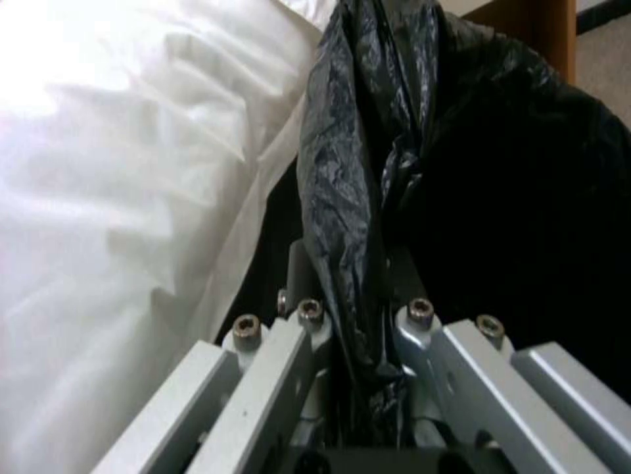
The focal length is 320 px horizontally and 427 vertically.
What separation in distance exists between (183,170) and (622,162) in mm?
287

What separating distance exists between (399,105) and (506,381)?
78 mm

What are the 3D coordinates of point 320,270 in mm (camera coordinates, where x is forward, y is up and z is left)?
(105, -9, -2)

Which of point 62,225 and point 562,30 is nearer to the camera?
point 62,225

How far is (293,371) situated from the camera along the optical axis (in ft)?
0.261

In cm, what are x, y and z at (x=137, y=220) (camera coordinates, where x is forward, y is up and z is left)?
(21.0, 0.7, 11.6)

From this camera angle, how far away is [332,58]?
120 millimetres

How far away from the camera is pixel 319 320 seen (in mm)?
98

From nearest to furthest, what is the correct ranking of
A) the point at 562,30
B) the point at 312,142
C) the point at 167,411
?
1. the point at 167,411
2. the point at 312,142
3. the point at 562,30

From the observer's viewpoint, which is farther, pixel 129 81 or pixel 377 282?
pixel 129 81

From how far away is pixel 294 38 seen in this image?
0.436 metres

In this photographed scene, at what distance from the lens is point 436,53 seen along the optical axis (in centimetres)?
11.9

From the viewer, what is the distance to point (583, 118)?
17.6 cm

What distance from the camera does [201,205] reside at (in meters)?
0.258

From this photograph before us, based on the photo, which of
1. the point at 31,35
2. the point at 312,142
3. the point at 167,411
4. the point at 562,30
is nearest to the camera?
the point at 167,411

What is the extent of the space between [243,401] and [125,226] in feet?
0.569

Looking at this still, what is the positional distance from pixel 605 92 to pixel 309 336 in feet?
3.240

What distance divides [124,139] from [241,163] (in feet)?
0.379

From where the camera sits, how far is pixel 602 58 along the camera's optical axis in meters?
0.816

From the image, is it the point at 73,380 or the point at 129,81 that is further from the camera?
the point at 129,81

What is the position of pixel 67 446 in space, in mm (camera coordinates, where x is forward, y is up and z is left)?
(157, -79, 122)

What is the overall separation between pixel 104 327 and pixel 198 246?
0.082 m

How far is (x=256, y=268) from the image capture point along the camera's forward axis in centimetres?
41.1
